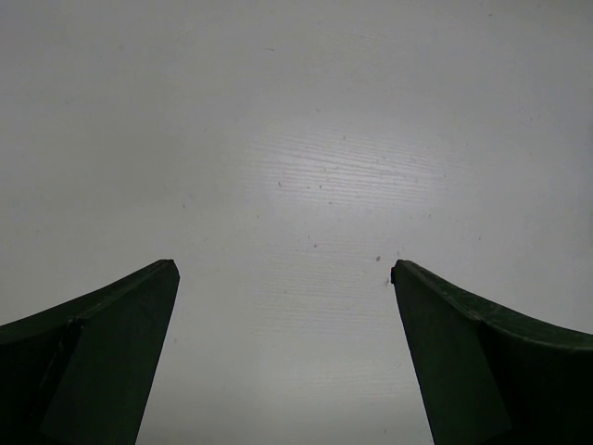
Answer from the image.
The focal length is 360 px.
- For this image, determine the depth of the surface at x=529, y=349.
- 6.4 cm
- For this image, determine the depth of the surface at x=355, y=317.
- 37.8 cm
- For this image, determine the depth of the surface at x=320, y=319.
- 37.0 cm
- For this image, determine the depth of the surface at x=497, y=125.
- 43.4 cm
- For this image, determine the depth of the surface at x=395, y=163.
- 40.2 cm
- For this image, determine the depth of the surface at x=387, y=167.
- 40.0 cm
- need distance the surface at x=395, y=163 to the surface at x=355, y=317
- 17.3 cm
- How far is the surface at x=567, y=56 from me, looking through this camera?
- 46.5 cm
